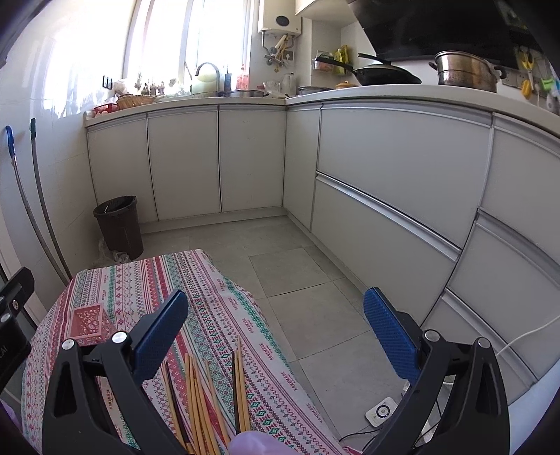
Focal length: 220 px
**Range to the spot at <173, 73>?
1. 65.7 centimeters
2. 121.0 centimeters**
2

**Can you tell how far the spot at <168, 236> is from the camera?
1. 117.4 centimeters
2. 60.6 centimeters
3. 16.1 centimeters
4. 31.3 centimeters**
1

**What's the depth to the spot at <416, 263>?
1. 50.5 centimeters
2. 30.7 centimeters**
1

